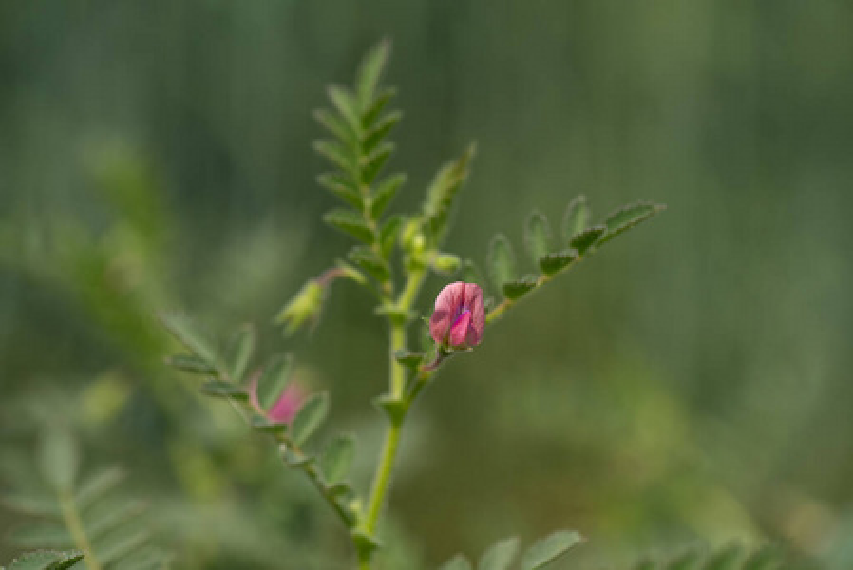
The leaf cluster located at [363, 164]: how wide?
1.4cm
What is the longest measurement of the pointed leaf tip located at [371, 73]?
1.2cm
Need the closer of the leaf cluster located at [363, 164] and the pink flower located at [458, 316] to the camera.
(A) the leaf cluster
(B) the pink flower
B
Q: distance between the pink flower located at [458, 316] and the green leaflet located at [310, 417]?
(A) 4.5cm
(B) 1.9cm
(C) 2.9cm
A
